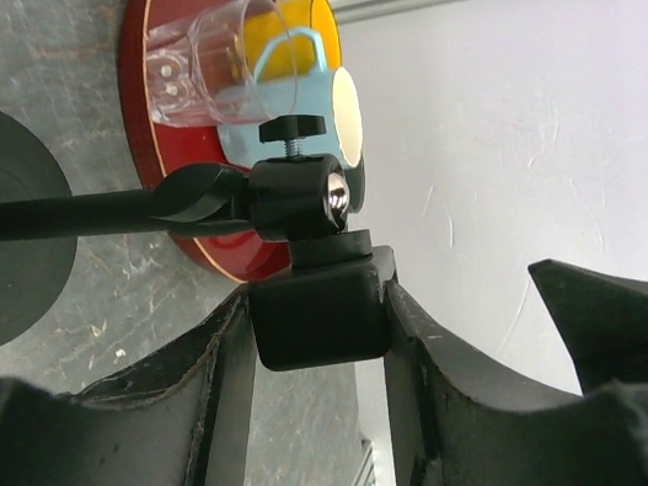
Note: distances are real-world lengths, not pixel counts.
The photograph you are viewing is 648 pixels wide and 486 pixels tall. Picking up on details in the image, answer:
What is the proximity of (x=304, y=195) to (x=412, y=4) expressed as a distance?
695 mm

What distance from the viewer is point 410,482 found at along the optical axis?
0.099 ft

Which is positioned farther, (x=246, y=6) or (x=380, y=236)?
(x=380, y=236)

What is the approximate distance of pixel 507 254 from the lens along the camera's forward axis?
28.98 inches

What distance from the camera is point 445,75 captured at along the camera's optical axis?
2.402 ft

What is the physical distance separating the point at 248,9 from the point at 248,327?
26.1 cm

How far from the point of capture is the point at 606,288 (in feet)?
0.836

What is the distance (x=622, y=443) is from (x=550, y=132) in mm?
757

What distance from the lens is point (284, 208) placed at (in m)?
0.140

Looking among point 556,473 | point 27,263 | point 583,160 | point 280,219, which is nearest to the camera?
point 556,473

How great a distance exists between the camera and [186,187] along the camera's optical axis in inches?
5.44

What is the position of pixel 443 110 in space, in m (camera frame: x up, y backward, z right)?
(0.205, -0.739, 0.184)

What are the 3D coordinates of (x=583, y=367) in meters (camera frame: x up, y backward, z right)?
(-0.073, -0.280, 0.152)

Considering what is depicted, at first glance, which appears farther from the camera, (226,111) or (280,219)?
(226,111)

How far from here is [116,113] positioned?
1.010 feet

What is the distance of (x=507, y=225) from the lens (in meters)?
0.731

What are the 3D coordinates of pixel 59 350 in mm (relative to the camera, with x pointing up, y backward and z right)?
(-58, -260, -143)

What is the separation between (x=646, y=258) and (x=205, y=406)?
0.803 meters

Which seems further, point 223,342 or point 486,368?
point 223,342

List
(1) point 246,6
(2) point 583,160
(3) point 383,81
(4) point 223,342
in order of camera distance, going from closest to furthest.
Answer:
1. (4) point 223,342
2. (1) point 246,6
3. (2) point 583,160
4. (3) point 383,81

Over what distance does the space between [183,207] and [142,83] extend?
0.648 ft

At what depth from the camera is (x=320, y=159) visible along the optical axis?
148 mm

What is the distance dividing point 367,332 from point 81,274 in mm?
214
